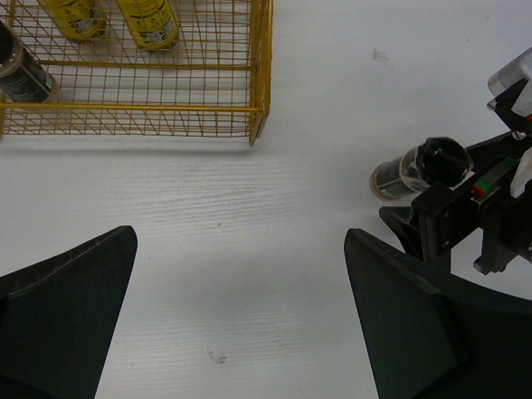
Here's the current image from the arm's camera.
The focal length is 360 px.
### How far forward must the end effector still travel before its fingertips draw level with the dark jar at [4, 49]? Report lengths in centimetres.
approximately 14cm

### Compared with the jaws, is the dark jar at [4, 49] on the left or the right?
left

